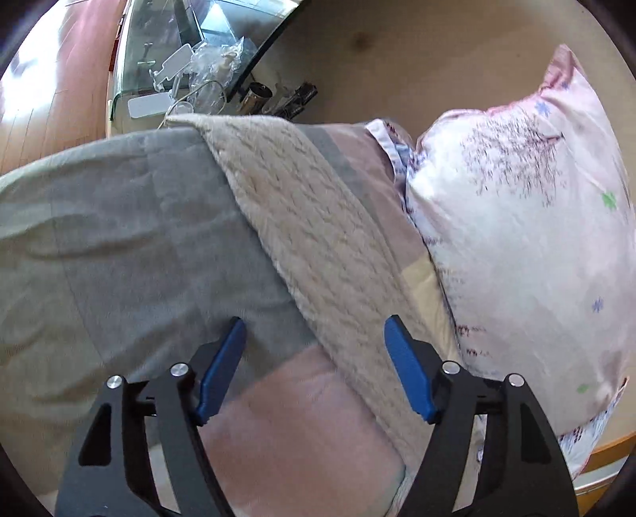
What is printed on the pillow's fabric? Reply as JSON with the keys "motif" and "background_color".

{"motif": "tree-like branches and small scattered shapes", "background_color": "white"}

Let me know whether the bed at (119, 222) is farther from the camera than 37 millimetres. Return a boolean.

true

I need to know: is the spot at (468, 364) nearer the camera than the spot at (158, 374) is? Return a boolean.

false

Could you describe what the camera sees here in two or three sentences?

Two dark gripper fingers with blue tips reach over a surface covered by a blanket with grey, beige and pink blocks and a cream knitted strip. A white pillow with a printed pattern lies to the right. At the top left there is a glass-topped table with white items, a cable and clear plastic on it, next to a shiny wooden floor.

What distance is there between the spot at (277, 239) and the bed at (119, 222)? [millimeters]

91 millimetres

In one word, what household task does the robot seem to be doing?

Bedmaking

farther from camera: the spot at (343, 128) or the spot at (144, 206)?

the spot at (343, 128)

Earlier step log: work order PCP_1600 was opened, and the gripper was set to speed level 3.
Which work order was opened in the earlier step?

The work order opened was PCP_1600.

